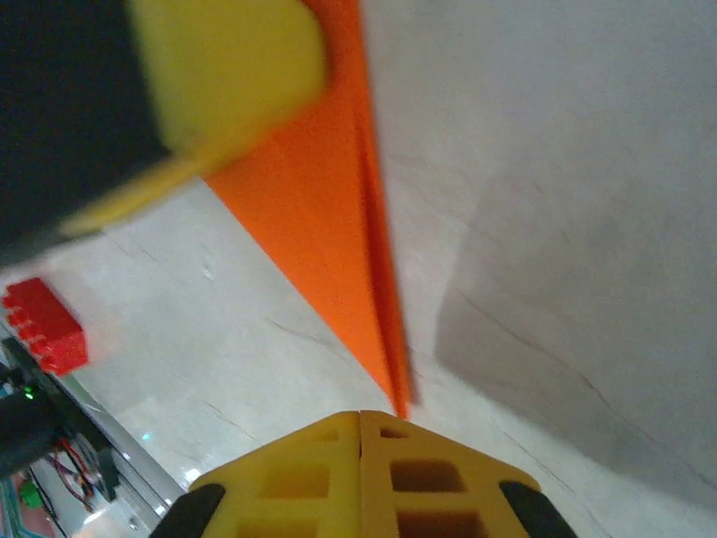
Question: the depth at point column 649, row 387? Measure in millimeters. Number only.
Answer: 75

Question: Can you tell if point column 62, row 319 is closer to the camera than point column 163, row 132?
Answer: no

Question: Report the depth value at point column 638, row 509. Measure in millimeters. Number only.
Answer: 83

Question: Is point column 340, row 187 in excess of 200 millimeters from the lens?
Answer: no

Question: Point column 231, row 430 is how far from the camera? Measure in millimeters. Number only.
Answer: 184

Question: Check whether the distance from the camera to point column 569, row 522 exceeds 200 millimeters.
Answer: no

